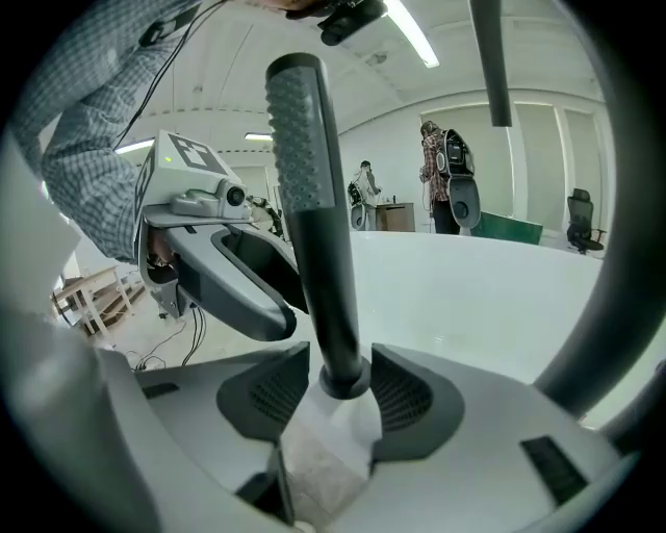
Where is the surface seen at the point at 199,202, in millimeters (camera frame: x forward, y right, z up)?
(82, -91, 44)

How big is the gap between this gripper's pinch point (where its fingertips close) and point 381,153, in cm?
405.3

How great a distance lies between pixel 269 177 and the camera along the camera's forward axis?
4381 millimetres

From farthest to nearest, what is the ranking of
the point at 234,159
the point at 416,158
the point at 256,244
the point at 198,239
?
1. the point at 234,159
2. the point at 416,158
3. the point at 256,244
4. the point at 198,239

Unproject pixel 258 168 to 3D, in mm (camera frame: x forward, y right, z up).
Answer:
(4201, -2400, 3170)

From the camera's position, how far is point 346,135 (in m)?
3.377

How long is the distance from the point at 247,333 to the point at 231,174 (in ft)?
0.392

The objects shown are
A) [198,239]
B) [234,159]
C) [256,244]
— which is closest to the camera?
[198,239]

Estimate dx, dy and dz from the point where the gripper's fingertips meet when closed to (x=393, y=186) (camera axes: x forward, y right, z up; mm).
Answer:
(2990, 1302, 1835)

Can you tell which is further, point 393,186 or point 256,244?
point 393,186

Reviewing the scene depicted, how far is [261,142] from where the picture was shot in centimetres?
376.4

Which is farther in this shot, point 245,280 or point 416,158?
point 416,158

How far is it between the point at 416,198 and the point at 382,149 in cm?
137.1

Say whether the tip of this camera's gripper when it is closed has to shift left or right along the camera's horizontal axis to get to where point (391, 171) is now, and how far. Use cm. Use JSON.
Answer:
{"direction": "right", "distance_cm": 125.5}

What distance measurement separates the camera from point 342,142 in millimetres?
3507

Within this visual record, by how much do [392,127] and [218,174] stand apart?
4.127 meters

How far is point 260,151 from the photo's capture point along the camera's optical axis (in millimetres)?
3947

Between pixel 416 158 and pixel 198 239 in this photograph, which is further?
pixel 416 158

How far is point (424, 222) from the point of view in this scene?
291.0 cm

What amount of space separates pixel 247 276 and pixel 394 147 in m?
3.976

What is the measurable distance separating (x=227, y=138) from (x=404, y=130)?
4.648 m

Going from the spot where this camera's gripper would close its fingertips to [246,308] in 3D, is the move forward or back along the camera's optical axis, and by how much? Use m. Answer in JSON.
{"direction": "back", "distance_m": 0.035}

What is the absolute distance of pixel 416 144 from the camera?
96.54 inches

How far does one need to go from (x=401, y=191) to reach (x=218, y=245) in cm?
369.3

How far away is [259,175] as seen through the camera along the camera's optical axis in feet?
14.005

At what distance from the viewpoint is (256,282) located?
0.084m

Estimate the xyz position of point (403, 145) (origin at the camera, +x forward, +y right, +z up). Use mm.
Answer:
(2638, 1432, 2571)
